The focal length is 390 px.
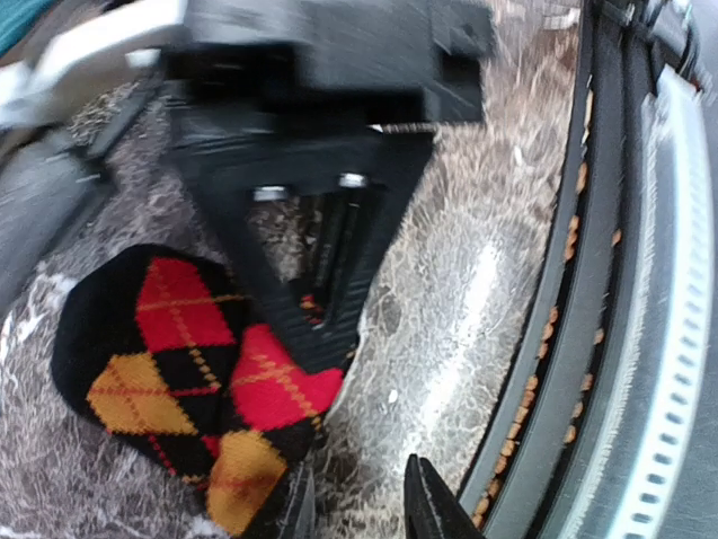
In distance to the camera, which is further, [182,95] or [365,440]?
[365,440]

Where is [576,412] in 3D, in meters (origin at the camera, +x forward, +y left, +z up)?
(0.149, -0.099, -0.064)

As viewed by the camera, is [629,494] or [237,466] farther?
[629,494]

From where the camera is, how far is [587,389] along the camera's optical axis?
15.2 centimetres

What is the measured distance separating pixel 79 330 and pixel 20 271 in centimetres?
6.5

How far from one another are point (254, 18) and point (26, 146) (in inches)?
2.44

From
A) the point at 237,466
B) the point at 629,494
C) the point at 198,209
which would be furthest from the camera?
the point at 629,494

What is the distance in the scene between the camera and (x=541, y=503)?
135 millimetres

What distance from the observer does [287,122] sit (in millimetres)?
78

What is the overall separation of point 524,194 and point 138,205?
18.3 cm

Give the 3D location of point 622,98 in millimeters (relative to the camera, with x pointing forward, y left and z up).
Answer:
(209, -185, 119)

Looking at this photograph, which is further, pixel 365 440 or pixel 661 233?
pixel 661 233

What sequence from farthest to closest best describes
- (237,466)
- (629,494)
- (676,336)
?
(676,336)
(629,494)
(237,466)

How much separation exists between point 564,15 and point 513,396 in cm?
28.5

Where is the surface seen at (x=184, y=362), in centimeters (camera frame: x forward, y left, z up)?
(12.9, 6.4, -3.4)

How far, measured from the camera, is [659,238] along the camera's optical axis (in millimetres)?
174

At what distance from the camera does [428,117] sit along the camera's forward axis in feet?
0.237

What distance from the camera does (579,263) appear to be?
169mm

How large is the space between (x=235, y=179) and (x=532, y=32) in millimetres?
250

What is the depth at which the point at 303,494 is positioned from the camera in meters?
0.075

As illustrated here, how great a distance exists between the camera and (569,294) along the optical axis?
16.4cm

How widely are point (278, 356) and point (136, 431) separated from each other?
0.067 m

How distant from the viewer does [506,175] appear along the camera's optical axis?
0.177 m
